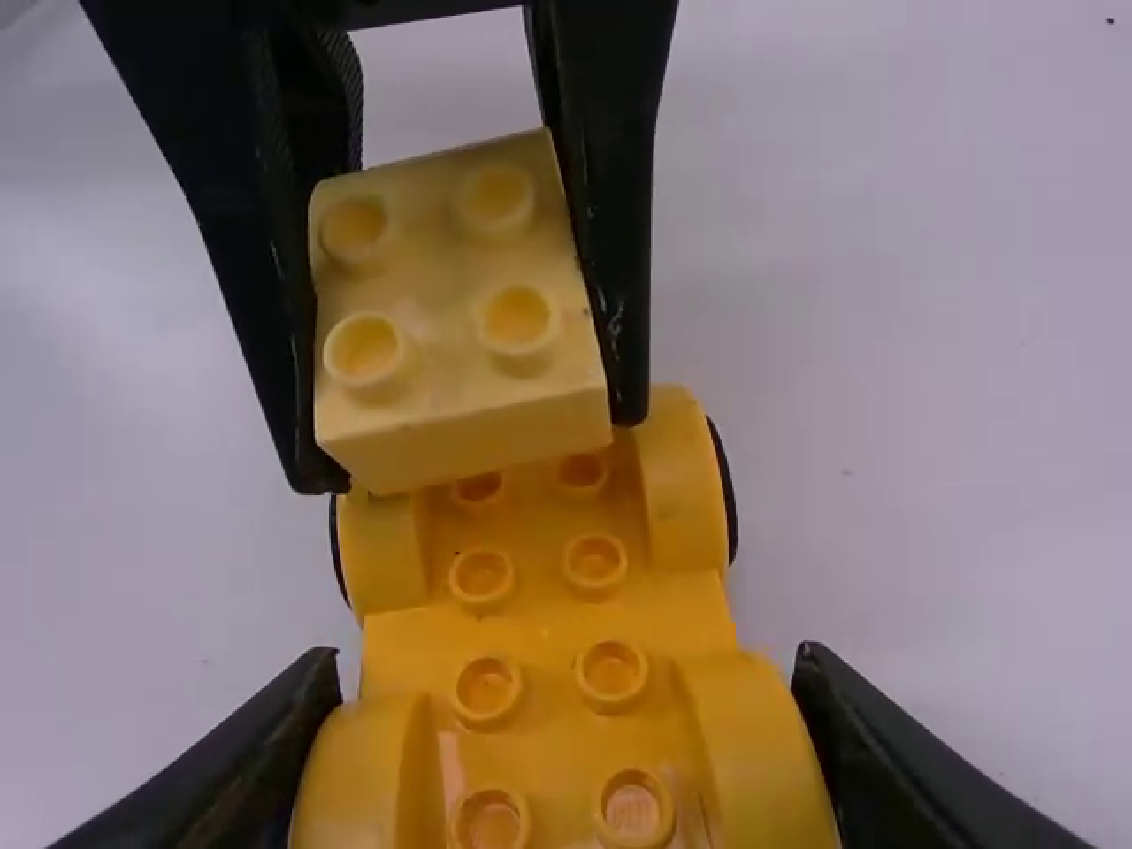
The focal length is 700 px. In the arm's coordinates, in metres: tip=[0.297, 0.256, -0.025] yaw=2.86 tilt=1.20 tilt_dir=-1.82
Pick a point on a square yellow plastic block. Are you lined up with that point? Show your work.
Square yellow plastic block: at (457, 370)
Where the gripper would land if lowered vertically: (573, 687)
Gap right in the picture ≈ -0.010 m
Gap up in the picture ≈ 0.020 m
Picture right, in the arm's axes = (cos(yaw), sin(yaw)) = (cos(2.86), sin(2.86)) = (-0.961, 0.278)
Picture up, in the arm's axes = (-sin(yaw), cos(yaw)) = (-0.278, -0.961)
Move = gap right * picture right + gap up * picture up = -0.010 * (-0.961, 0.278) + 0.020 * (-0.278, -0.961) = (0.004, -0.022) m
Goal = tip + move = (0.297, 0.256) + (0.004, -0.022) = (0.301, 0.234) m
Distance to move = sqrt(0.004^2 + (-0.022)^2) = 0.022 m
Lined up (within 0.02 m)? 0.022 >= 0.02, so no
